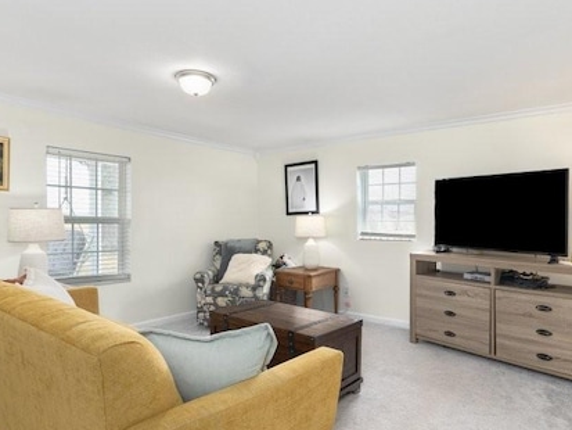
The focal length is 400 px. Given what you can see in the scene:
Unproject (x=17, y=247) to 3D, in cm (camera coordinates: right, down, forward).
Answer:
(-226, 28, 346)

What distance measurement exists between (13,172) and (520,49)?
12.7ft

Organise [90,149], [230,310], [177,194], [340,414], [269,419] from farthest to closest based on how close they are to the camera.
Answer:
[177,194] → [90,149] → [230,310] → [340,414] → [269,419]

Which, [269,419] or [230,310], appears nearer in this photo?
[269,419]

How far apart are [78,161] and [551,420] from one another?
168 inches

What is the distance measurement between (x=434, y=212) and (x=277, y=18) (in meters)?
2.68

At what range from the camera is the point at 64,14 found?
2061 mm

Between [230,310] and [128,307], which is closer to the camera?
[230,310]

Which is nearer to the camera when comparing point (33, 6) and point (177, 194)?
point (33, 6)

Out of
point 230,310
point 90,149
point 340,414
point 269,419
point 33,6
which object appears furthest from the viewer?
point 90,149

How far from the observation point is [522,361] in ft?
9.97

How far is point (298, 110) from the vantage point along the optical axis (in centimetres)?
371

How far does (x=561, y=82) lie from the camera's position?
288 cm

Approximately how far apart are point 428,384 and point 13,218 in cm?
331

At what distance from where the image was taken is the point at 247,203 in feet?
18.4

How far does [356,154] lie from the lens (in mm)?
4763

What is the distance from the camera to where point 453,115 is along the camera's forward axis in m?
3.82

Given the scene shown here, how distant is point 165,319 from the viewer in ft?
14.9

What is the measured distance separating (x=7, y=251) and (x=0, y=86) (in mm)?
1309

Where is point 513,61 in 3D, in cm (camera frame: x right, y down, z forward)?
(144, -96, 254)

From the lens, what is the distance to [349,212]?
15.8 ft

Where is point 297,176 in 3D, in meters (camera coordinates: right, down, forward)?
(0.15, -0.49, 5.26)

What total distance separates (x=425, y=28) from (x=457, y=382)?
238 cm
